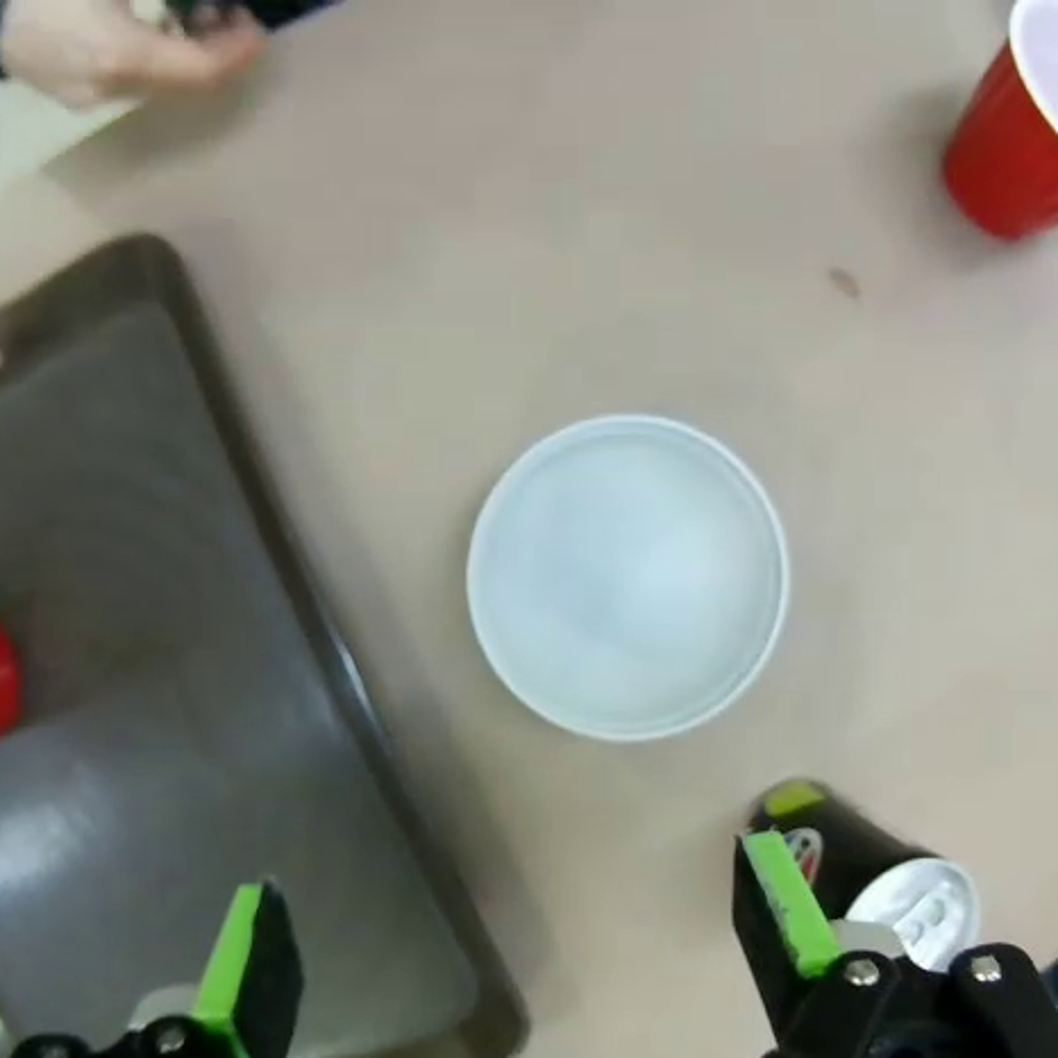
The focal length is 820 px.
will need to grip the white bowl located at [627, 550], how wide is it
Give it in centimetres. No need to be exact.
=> 11
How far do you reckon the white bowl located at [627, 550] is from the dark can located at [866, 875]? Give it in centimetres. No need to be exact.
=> 16
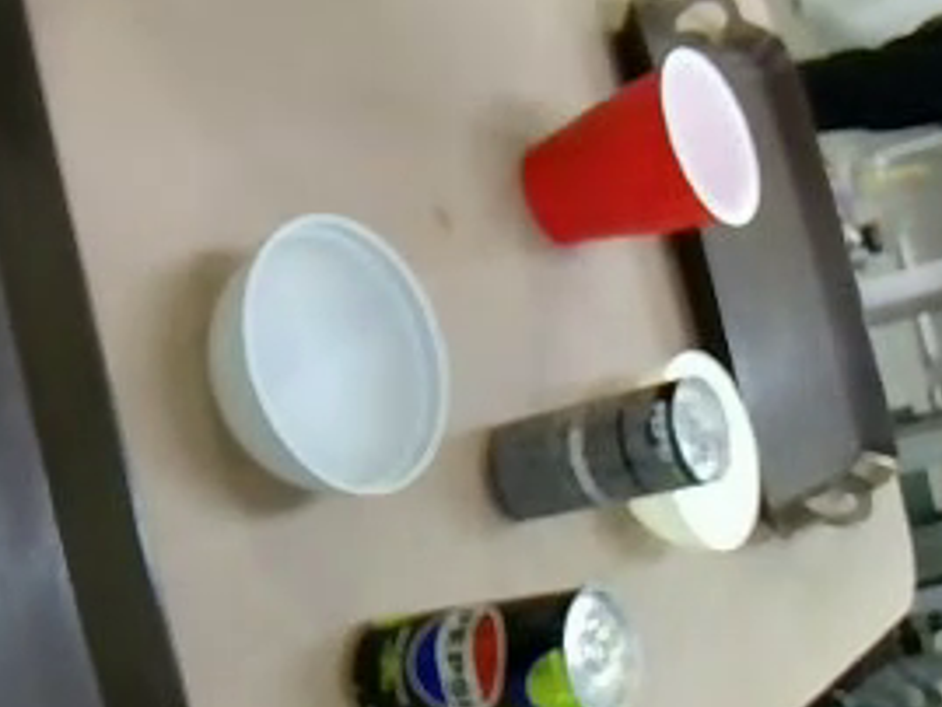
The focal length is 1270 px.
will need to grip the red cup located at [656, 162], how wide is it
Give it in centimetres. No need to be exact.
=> 8
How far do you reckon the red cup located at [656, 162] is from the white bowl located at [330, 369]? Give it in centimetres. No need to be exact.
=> 22
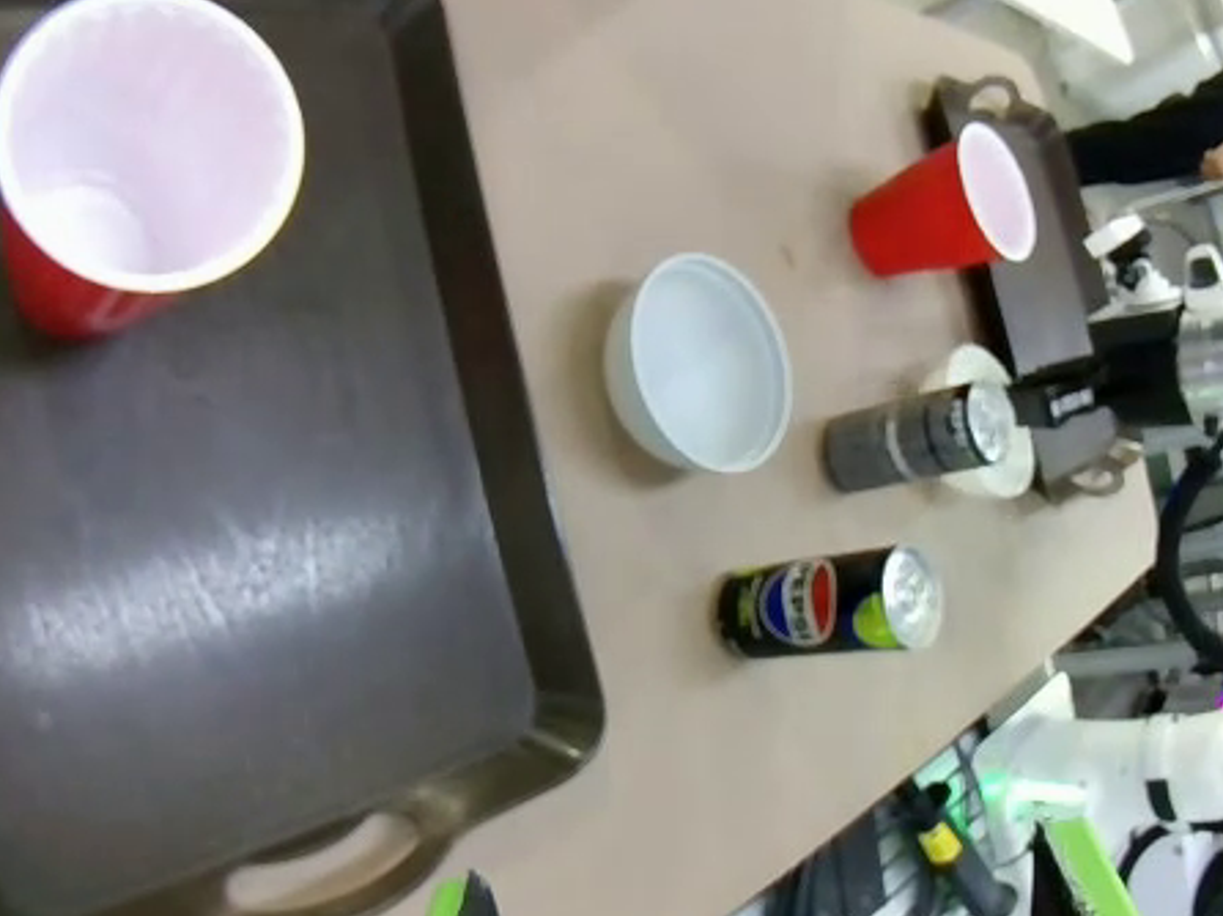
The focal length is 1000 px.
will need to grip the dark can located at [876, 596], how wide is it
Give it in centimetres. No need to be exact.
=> 5
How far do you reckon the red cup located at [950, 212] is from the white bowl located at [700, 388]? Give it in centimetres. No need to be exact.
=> 22
